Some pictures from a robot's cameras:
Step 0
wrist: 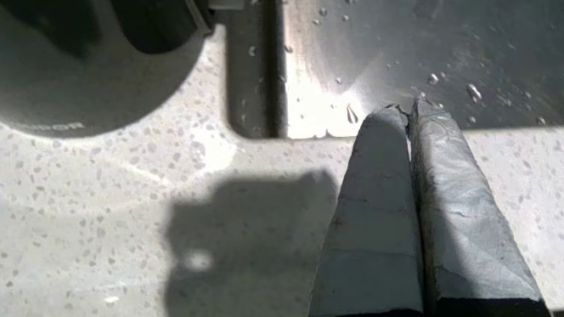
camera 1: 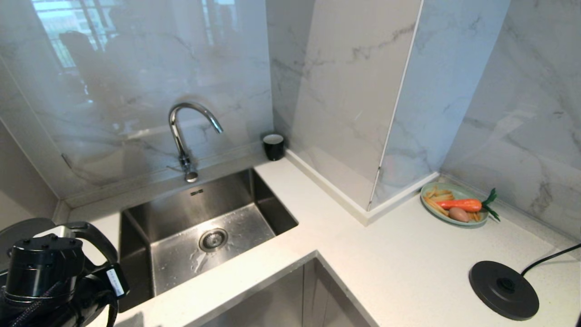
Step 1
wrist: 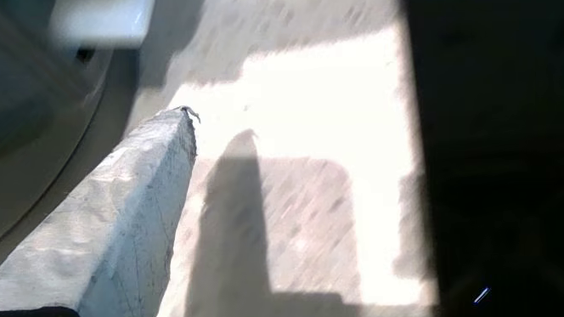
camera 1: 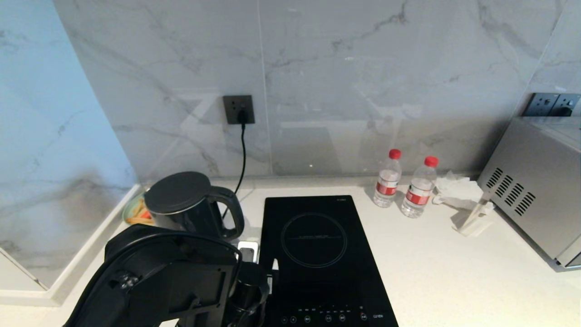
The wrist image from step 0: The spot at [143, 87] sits 28 cm from the camera.
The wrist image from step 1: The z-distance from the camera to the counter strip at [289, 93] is 17 cm.
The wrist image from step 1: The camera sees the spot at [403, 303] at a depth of 13 cm.
